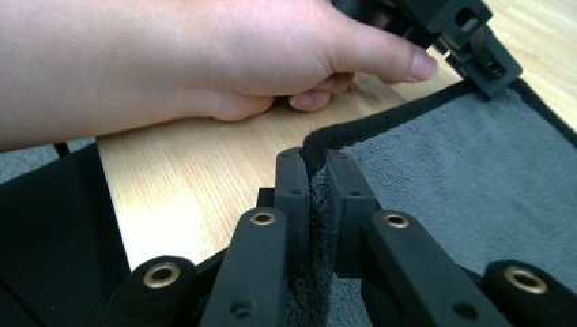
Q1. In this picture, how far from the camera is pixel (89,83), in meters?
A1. Pixel (89,83) sits about 0.136 meters away.

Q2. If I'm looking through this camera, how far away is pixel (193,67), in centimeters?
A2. Pixel (193,67) sits about 14.5 centimeters away.

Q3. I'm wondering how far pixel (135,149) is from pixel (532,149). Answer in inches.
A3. Around 9.7 inches.

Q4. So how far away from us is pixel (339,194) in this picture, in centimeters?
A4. Pixel (339,194) sits about 8.2 centimeters away.

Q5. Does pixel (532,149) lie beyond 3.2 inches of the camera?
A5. yes

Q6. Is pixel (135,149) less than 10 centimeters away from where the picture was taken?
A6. no

